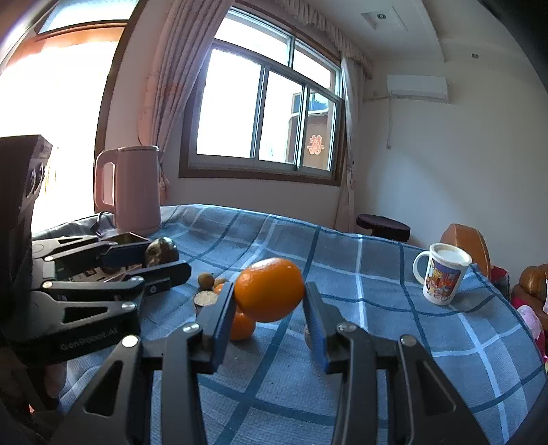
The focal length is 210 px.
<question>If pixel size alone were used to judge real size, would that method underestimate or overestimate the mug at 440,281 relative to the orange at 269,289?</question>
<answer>Underestimate.</answer>
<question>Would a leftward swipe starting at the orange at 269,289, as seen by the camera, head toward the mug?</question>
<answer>No.</answer>
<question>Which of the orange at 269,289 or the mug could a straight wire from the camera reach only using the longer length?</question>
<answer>The mug.</answer>
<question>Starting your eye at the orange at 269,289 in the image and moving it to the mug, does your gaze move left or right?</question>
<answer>Right.</answer>
